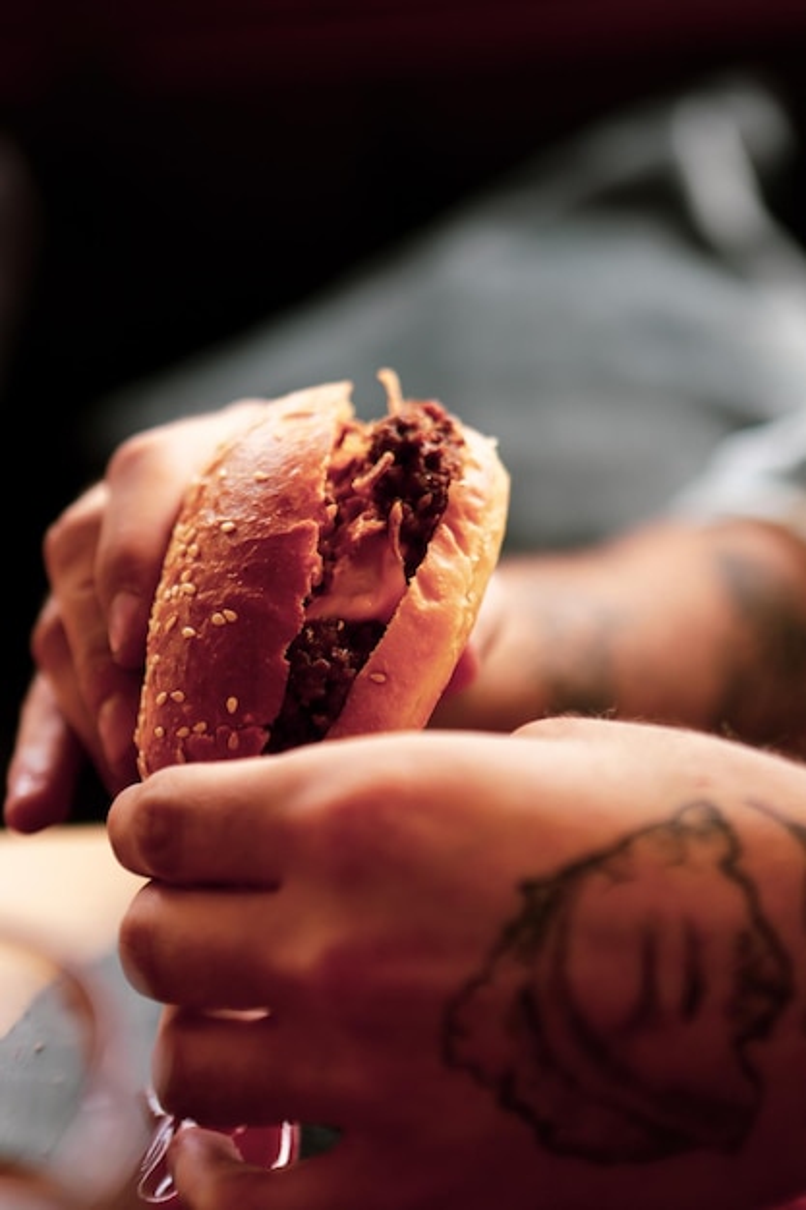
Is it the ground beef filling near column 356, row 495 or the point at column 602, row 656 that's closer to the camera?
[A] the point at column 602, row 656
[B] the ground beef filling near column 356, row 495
[B]
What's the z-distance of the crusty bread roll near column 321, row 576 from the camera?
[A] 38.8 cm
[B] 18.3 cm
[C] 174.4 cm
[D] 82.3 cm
[A]
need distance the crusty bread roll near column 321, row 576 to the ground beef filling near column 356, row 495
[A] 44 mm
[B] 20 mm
[B]
